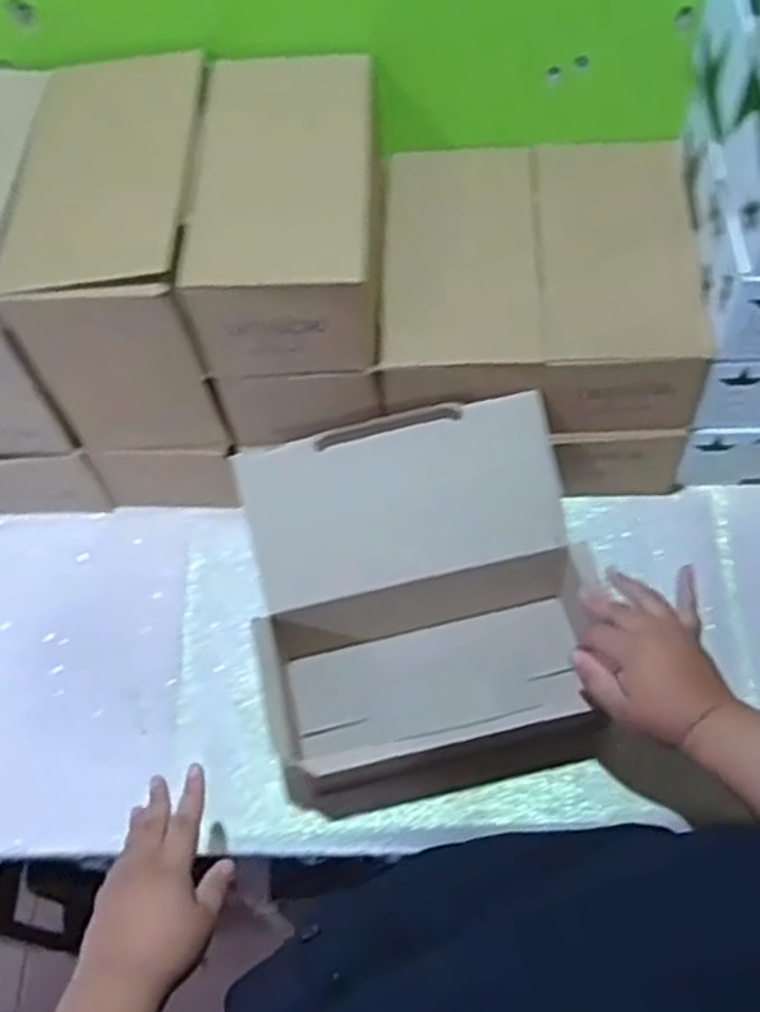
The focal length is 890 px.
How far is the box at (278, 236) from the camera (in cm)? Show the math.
Endpoints: (278, 57), (276, 377)
Actual size ≈ 26.9 cm
Apparent size = sqrt((278 - 276)^2 + (377 - 57)^2) = 320 px
Distance = focal length * actual size / apparent size = 890 * 26.9 / 320 = 74.8 cm
